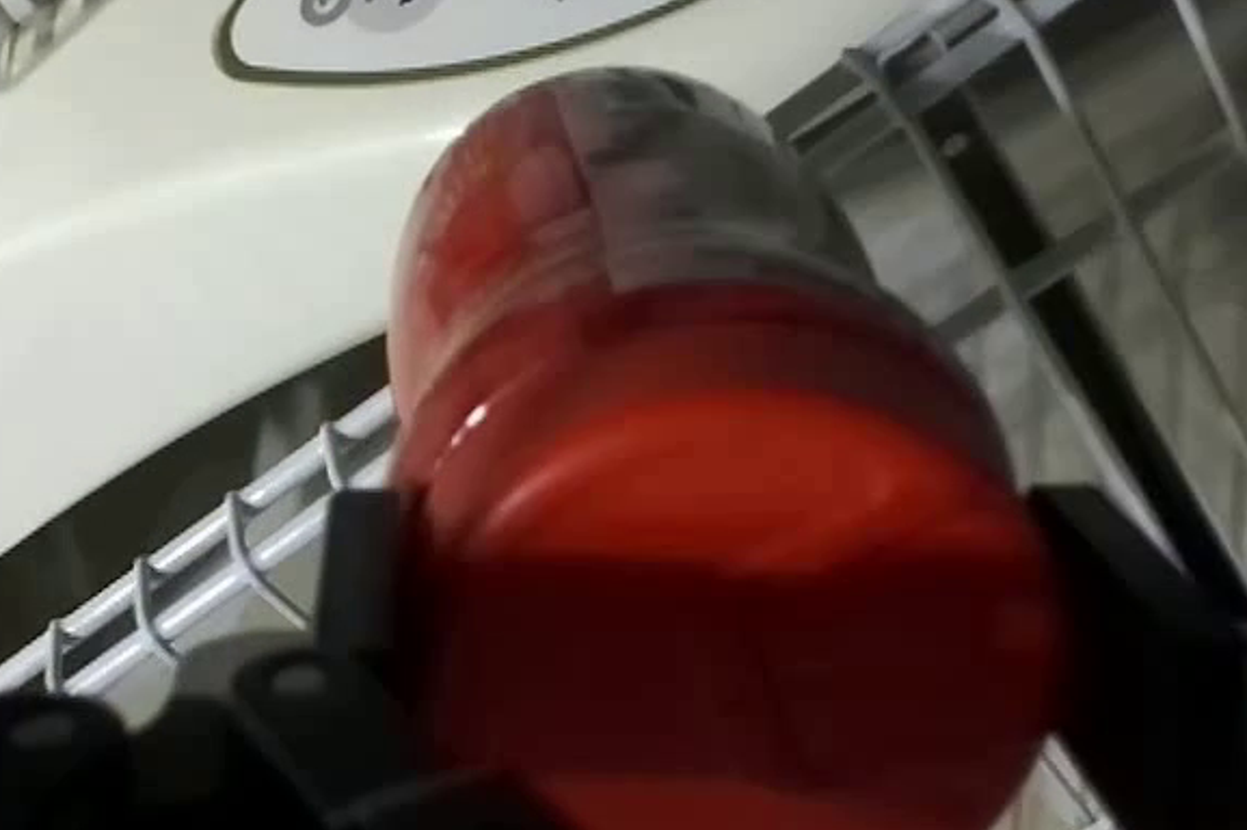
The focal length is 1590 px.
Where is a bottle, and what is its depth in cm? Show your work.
Pixel: (729, 617)
Opposite edges: (408, 504), (1010, 484)
Apparent size = sqrt((1010 - 408)**2 + (504 - 484)**2) = 602 px
Real size ~ 5.6 cm
Depth = focal length * real size / apparent size = 1590 * 5.6 / 602 = 14.8 cm
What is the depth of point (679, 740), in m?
0.150
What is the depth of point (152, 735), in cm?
12.3
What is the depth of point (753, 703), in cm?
15.0
